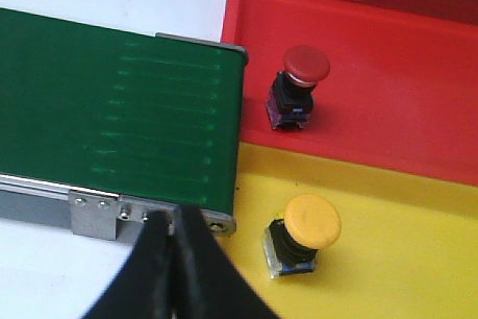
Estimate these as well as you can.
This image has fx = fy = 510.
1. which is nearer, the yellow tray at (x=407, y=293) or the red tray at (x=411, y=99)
The yellow tray
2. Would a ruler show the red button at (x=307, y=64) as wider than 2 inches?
No
